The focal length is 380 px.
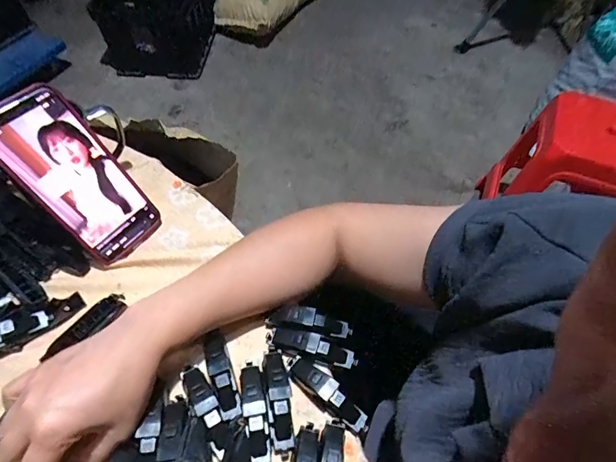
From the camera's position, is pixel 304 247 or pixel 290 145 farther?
pixel 290 145

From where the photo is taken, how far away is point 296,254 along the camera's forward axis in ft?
1.16

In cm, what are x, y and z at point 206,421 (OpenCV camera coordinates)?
(-7.8, 14.7, 29.2)

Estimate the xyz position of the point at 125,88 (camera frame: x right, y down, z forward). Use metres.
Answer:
(-0.707, -0.553, 1.474)

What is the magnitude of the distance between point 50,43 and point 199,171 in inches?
43.42

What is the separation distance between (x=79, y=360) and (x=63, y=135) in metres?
0.20

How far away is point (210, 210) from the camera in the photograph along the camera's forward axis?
42.3cm

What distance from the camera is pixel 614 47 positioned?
151.0 centimetres

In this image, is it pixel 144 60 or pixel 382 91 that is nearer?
pixel 382 91

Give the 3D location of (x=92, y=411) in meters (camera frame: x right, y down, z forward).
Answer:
(-0.143, 0.119, 0.251)

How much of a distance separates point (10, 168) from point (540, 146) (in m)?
1.44

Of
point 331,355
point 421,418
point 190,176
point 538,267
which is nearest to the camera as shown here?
point 538,267

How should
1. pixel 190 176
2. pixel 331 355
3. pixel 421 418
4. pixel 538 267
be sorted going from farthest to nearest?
pixel 190 176, pixel 331 355, pixel 421 418, pixel 538 267

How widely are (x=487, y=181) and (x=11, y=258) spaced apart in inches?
59.86

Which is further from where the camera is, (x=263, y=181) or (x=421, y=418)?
(x=263, y=181)

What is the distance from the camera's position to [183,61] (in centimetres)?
141.3

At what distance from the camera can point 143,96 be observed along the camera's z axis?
1484 millimetres

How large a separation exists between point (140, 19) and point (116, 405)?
4.804ft

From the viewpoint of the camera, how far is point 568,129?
120.4 cm

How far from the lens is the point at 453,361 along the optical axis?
0.29m

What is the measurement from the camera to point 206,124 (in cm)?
131.5

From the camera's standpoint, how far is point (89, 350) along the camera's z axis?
0.910 ft

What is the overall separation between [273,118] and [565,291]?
1139 mm
